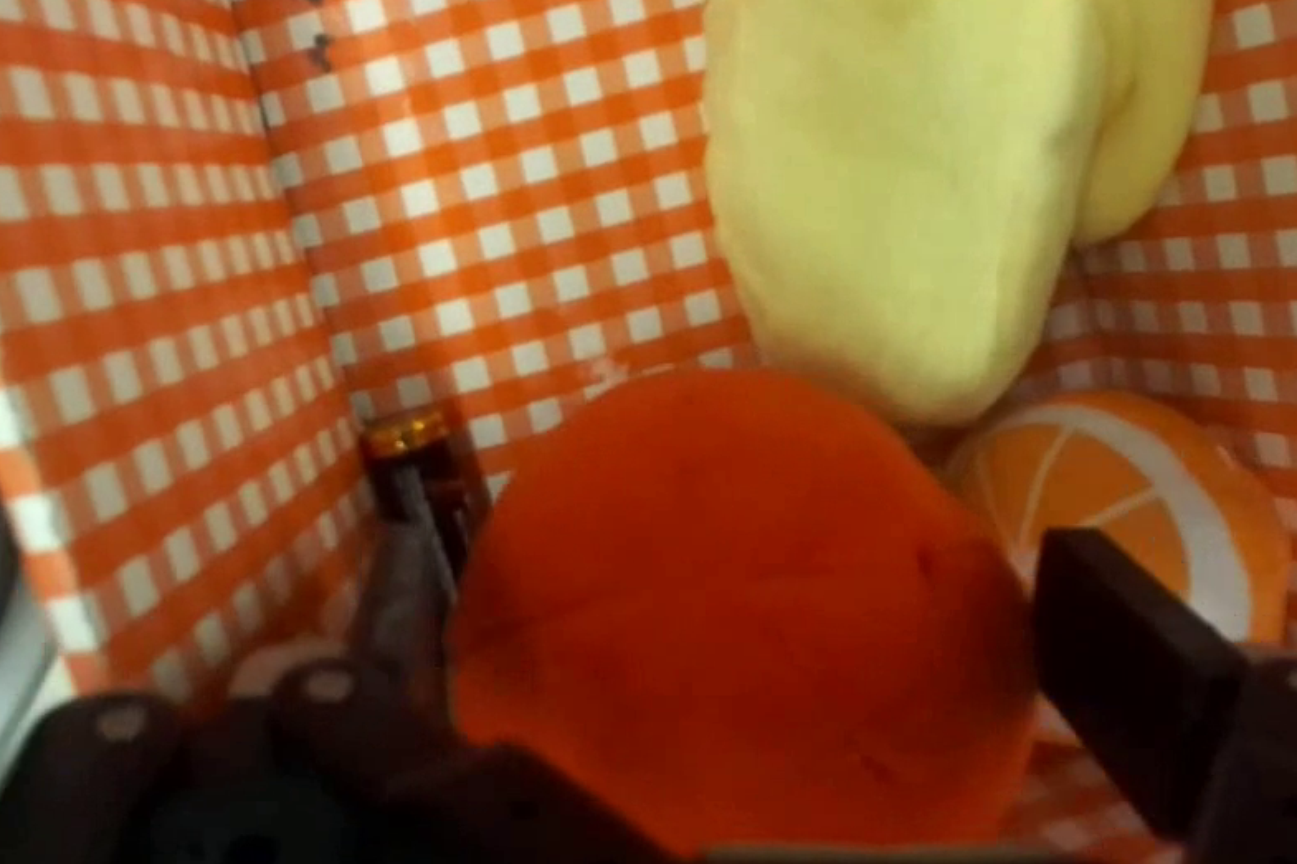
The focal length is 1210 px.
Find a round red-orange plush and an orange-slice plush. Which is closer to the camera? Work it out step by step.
Round red-orange plush: pixel (742, 716), depth: about 15.4 cm
Orange-slice plush: pixel (1172, 511), depth: about 18.2 cm
Compare the depths: 15.4 < 18.2
Answer: round red-orange plush
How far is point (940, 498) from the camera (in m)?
0.164
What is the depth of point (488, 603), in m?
0.168
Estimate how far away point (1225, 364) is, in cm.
19.3
